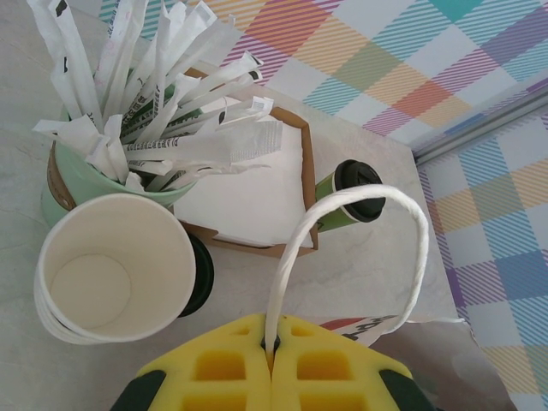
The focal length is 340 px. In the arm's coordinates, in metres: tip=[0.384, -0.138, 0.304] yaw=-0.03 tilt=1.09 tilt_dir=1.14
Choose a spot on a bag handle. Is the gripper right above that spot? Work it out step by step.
Bag handle: pixel (320, 209)
Where the gripper would land: (76, 371)
Error right in the image: about -0.008 m (measured parallel to the ground, though from here the point appears right of the landing spot)
Error up in the image: about 0.025 m
Image right, in the arm's axes = (cos(yaw), sin(yaw)) = (cos(-0.03), sin(-0.03)) = (1.000, -0.030)
Image up, in the arm's axes = (-sin(yaw), cos(yaw)) = (0.030, 1.000)
Move = error right * image right + error up * image up = -0.008 * (1.000, -0.030) + 0.025 * (0.030, 1.000) = (-0.007, 0.025) m
Goal = tip + move = (0.384, -0.138) + (-0.007, 0.025) = (0.377, -0.113) m
Distance to move = sqrt((-0.007)^2 + 0.025^2) = 0.026 m
Lined up (within 0.02 m)? 0.026 >= 0.02, so no
